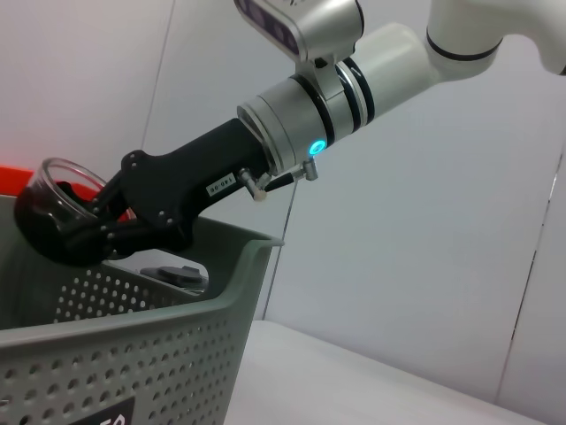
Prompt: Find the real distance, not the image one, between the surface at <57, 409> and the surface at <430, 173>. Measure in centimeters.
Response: The distance is about 72.9 centimetres.

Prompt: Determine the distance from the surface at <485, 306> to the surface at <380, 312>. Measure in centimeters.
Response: I'd say 15.8 centimetres.

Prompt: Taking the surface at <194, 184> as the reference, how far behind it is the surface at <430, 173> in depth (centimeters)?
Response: The surface at <430, 173> is farther by 48.0 centimetres.

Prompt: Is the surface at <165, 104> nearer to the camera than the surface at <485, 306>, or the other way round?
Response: That's the surface at <165, 104>.

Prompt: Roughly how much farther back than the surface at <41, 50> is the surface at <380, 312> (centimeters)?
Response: 41.4 centimetres.

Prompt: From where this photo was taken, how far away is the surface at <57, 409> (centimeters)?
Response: It's roughly 21.8 centimetres from the lens.

